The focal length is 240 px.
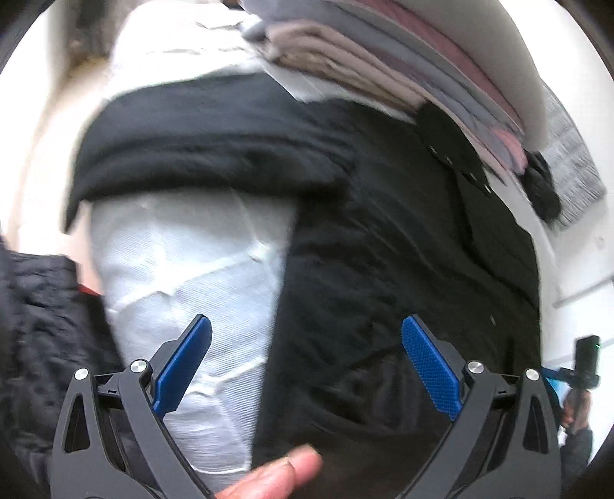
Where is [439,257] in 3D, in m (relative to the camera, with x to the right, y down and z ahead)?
(0.173, 0.007, 0.273)

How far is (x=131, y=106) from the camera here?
0.185 meters

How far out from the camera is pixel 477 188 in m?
0.442

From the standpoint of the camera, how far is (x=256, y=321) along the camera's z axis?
16.4 centimetres

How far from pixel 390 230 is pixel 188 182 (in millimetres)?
203

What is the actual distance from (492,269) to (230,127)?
46.1 cm

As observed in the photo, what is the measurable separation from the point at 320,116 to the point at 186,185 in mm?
223

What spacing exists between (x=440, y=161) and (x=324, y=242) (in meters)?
0.367

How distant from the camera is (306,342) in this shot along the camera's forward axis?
163mm

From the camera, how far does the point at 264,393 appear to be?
0.144m

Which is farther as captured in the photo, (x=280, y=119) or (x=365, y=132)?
(x=365, y=132)

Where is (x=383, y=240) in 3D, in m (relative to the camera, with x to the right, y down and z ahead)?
(0.079, -0.012, 0.233)

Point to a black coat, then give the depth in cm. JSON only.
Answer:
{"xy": [403, 250], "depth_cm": 24.4}

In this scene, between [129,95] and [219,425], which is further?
[129,95]

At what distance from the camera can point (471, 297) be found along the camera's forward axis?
0.275 metres

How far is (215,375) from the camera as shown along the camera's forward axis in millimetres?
139

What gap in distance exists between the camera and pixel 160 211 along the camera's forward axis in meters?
0.168

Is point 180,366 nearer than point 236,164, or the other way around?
point 180,366
